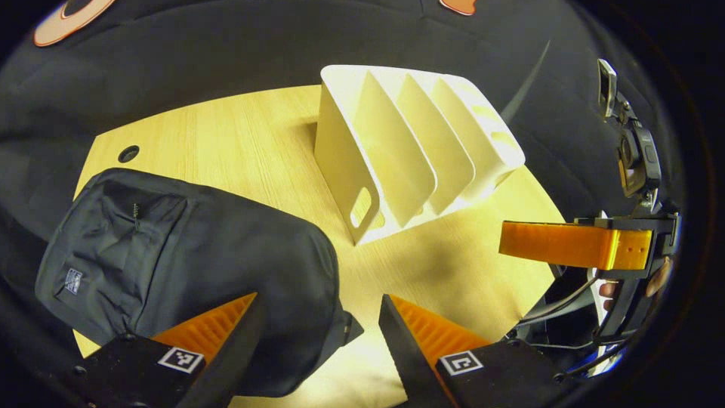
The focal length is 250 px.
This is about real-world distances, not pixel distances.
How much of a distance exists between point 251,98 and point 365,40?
0.353 metres

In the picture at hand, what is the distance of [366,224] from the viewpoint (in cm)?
32.0

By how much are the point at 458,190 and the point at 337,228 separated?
0.219 metres

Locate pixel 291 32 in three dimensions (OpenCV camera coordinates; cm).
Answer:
(-13.4, -43.9, 39.7)

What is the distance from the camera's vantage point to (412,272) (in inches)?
14.77

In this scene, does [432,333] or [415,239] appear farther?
[415,239]

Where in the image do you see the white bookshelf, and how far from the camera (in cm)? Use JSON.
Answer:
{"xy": [410, 143], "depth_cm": 33.3}

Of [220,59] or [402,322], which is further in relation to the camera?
[220,59]

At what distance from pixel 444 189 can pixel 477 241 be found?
0.478 ft

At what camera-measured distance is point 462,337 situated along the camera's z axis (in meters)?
0.095

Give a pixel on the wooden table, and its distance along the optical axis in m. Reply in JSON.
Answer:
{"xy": [228, 135], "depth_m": 0.439}

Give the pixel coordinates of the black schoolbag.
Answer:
[183,264]

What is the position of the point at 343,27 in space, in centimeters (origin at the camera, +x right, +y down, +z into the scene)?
(-1.8, -48.2, 43.6)

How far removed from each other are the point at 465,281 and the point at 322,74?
45.2cm

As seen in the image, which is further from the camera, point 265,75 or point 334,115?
point 265,75

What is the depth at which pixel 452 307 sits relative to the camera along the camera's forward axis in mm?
357

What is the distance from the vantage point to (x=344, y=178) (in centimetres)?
34.9

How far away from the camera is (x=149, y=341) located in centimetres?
5.2

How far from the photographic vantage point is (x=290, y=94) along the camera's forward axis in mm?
565

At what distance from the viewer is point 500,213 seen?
516 mm
